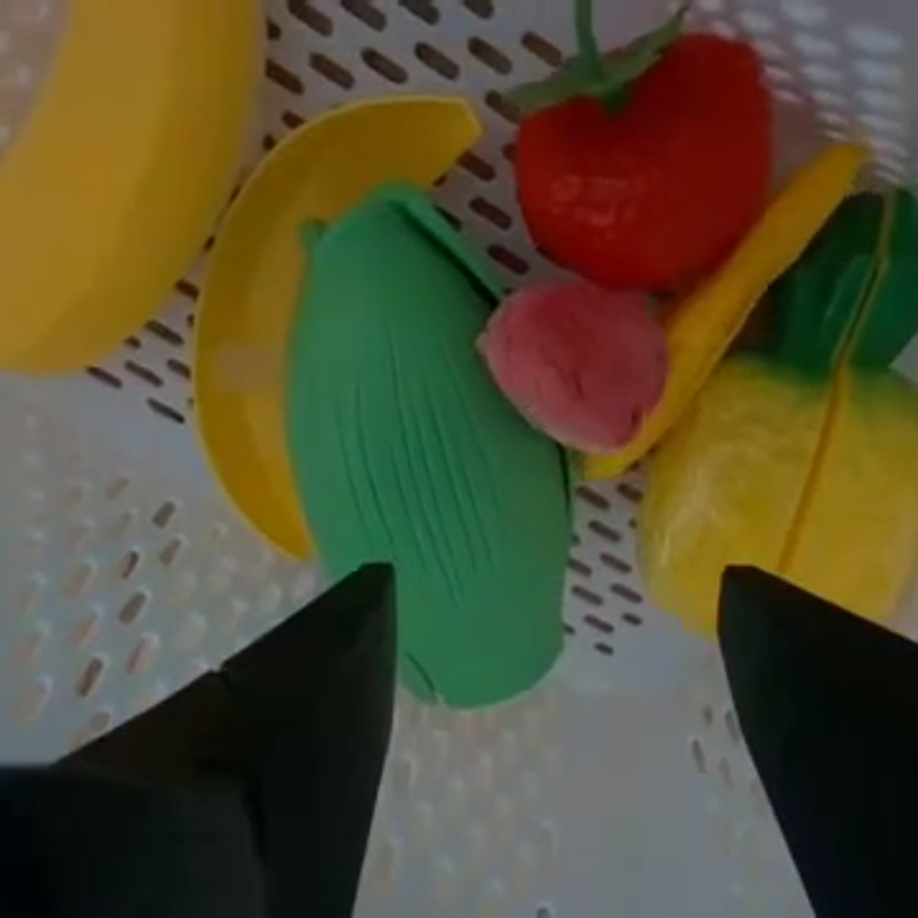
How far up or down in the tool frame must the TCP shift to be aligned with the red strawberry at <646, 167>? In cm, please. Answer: 5.5 cm up
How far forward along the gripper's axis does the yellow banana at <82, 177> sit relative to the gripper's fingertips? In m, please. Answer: 0.033 m
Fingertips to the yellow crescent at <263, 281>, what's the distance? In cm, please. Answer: 8.0 cm
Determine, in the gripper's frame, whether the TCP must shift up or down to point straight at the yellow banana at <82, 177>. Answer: Up
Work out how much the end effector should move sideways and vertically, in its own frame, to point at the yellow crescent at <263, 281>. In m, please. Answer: 0.049 m left; 0.036 m up
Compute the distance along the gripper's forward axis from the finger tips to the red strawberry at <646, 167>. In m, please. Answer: 0.033 m
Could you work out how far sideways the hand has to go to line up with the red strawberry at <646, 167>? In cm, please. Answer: 1.4 cm right
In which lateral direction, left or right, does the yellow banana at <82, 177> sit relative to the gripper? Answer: Left
